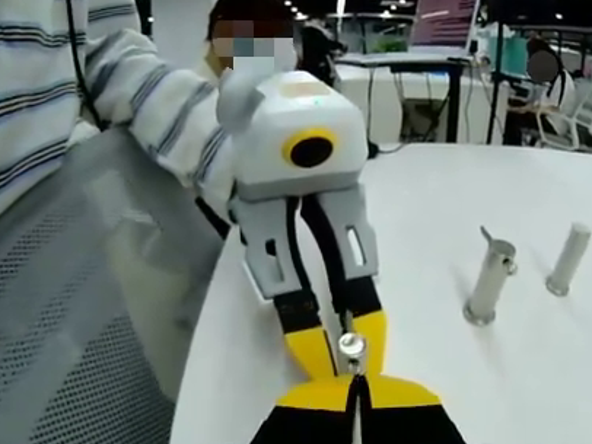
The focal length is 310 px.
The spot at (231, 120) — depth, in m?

Somewhere near 0.16 meters.

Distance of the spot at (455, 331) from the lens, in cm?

Around 19 centimeters.

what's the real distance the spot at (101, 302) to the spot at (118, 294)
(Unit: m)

Around 0.02 meters.

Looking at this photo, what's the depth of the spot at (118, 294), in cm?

About 22 centimeters from the camera.

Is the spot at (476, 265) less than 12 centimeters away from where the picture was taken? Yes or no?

No

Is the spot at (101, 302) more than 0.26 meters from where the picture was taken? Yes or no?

No

